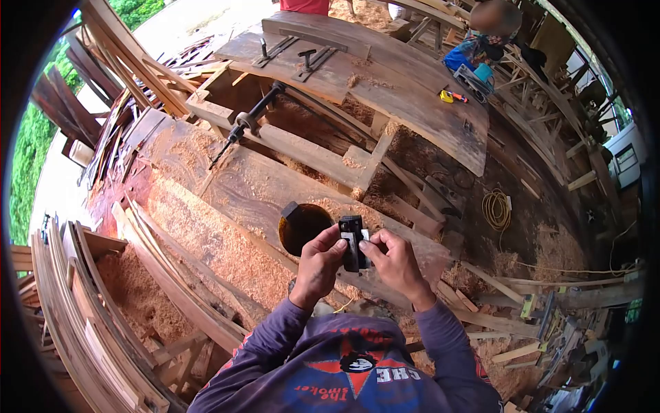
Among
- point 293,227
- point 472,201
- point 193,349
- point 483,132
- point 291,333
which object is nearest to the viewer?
point 291,333

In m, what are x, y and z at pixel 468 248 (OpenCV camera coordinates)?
(1.159, 0.315, 1.511)

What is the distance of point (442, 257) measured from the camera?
750 mm

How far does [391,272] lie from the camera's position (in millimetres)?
332

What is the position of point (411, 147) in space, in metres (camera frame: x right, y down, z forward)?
(0.696, -0.556, 1.698)

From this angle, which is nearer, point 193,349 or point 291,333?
point 291,333

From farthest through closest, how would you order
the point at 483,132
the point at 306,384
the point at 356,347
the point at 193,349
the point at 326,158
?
the point at 193,349 > the point at 483,132 > the point at 326,158 > the point at 356,347 > the point at 306,384

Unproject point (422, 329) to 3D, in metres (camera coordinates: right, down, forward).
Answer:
(0.181, 0.237, 0.345)

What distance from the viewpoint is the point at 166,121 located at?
85.0 cm

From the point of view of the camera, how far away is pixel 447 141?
80.6cm

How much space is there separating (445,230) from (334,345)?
1046mm

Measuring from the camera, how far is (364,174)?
77.8 centimetres

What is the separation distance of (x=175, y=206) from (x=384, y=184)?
178.6cm

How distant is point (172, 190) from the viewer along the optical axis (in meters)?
1.534

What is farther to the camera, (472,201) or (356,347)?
(472,201)

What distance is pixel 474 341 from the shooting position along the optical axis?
119.3cm

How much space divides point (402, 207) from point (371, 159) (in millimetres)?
710

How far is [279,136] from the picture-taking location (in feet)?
2.627

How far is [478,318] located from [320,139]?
65.60 inches

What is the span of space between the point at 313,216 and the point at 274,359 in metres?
0.437

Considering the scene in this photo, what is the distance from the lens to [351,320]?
1.686 feet

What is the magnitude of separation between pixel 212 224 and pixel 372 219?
4.259 ft

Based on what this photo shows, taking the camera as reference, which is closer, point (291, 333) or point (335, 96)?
point (291, 333)
